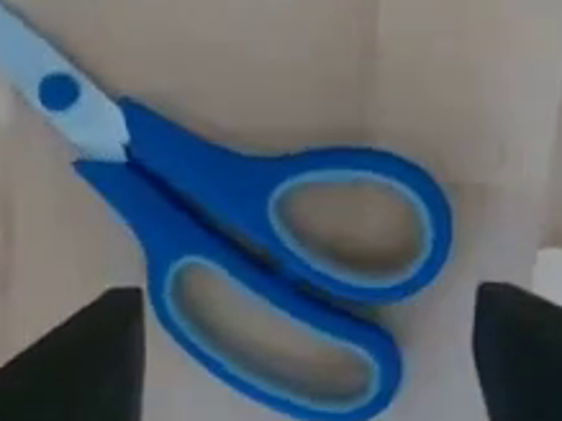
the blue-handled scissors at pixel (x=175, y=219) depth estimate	22.3 centimeters
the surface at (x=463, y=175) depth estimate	22.0 centimeters
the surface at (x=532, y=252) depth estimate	22.3 centimeters
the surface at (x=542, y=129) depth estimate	21.6 centimeters
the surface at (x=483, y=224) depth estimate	22.2 centimeters
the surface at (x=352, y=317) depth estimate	22.8 centimeters
